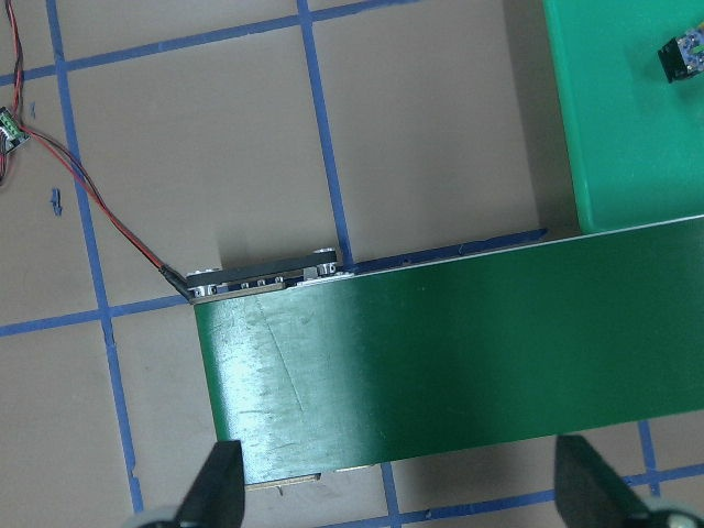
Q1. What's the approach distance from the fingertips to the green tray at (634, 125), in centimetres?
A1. 32.9

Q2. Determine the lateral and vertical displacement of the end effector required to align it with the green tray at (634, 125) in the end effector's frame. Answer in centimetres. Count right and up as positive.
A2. (+24.2, +15.0)

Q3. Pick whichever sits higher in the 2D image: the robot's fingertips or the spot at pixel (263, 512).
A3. the robot's fingertips

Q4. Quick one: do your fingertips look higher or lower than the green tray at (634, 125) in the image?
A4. lower

